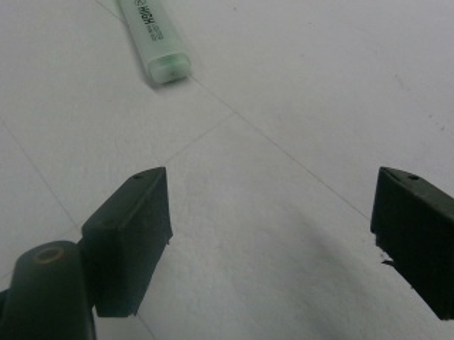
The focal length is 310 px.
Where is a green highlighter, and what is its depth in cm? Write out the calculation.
Position in the image: (155, 37)
Edge pixels: (135, 45), (174, 29)
Size in pixels = sqrt((174 - 135)^2 + (45 - 29)^2) = 42 px
Real size: about 2.4 cm
Distance from the camera = focal length * real size / size in pixels = 310 * 2.4 / 42 = 17.7 cm
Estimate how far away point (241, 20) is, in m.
0.207
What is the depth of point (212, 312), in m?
0.117
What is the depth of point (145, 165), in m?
0.149
